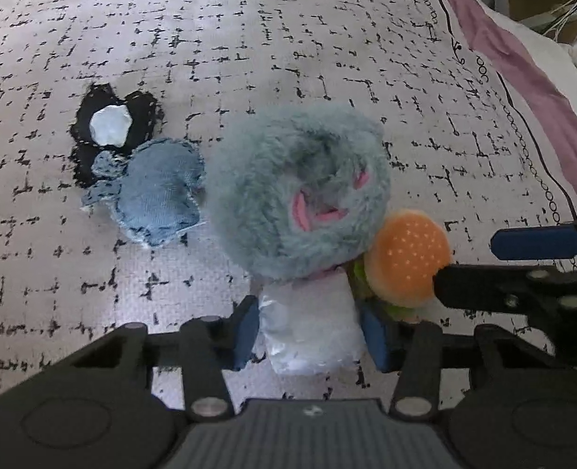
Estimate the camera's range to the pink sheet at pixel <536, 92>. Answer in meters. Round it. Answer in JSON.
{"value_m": 0.36}
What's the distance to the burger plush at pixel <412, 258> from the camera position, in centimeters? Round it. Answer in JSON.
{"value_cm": 16}
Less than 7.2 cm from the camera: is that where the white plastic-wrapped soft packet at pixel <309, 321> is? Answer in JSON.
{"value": false}
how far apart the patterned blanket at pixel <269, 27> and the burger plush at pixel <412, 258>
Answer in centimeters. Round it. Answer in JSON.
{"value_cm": 25}
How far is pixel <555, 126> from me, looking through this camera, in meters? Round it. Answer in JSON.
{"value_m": 0.33}
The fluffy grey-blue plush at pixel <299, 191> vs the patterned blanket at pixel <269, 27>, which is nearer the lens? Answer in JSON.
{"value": "fluffy grey-blue plush"}
